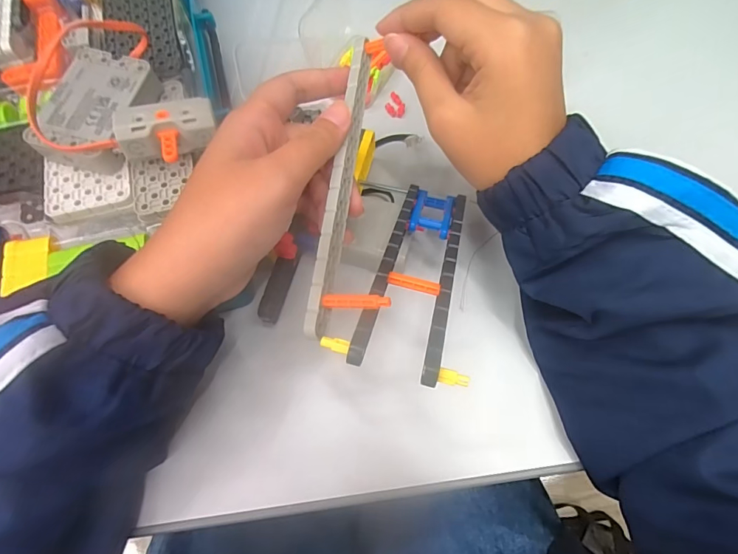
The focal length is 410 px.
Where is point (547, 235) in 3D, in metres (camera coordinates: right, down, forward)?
(0.089, -0.021, 0.205)

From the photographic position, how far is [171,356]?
0.614ft

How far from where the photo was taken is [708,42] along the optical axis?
1.393ft

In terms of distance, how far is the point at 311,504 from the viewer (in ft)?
0.750

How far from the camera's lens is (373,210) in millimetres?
280

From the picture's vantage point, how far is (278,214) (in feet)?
0.619

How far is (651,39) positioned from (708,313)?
16.75 inches

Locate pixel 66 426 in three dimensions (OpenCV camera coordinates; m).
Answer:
(-0.117, 0.058, 0.160)

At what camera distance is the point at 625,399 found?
207 mm

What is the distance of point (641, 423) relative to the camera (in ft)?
0.659

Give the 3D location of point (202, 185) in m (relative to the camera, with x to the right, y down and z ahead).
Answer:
(-0.073, -0.040, 0.181)

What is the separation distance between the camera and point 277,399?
0.824 ft

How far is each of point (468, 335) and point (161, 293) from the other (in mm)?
178

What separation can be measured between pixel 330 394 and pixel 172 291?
11.4cm

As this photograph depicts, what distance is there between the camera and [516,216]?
0.214 metres

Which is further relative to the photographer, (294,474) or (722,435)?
(294,474)

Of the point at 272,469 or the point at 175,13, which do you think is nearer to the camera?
the point at 272,469

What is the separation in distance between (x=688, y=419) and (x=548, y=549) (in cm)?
22.4

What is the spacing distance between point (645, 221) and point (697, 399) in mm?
84

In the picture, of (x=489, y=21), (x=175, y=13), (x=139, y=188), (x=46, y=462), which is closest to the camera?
(x=46, y=462)

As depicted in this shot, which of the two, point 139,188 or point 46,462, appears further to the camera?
point 139,188

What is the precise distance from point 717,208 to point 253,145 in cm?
20.6

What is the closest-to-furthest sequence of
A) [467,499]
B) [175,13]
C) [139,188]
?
[139,188] < [175,13] < [467,499]
